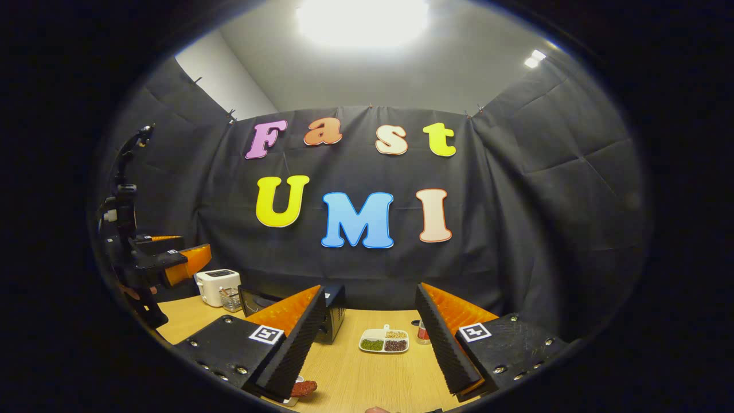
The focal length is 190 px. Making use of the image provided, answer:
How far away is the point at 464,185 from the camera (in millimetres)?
885

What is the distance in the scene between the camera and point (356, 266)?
809 millimetres

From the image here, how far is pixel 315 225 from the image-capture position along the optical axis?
874 mm

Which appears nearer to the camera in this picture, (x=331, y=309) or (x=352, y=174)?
(x=331, y=309)

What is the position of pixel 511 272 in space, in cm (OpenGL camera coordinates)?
(64.1, -31.8, -60.5)

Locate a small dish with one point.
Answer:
(292,401)

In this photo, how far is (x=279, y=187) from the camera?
3.066ft

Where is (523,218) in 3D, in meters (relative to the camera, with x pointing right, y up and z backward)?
(0.695, -0.045, -0.614)

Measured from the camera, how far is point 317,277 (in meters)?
0.806

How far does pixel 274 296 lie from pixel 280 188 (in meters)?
0.675

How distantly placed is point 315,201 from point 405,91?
2268mm

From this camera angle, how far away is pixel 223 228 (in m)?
0.892

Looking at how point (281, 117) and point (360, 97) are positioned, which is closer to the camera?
point (281, 117)

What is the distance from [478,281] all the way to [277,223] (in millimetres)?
1071

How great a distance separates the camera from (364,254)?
0.821 meters

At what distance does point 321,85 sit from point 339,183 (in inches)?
89.87

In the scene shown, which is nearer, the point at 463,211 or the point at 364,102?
the point at 463,211

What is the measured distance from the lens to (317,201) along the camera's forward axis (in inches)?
35.46
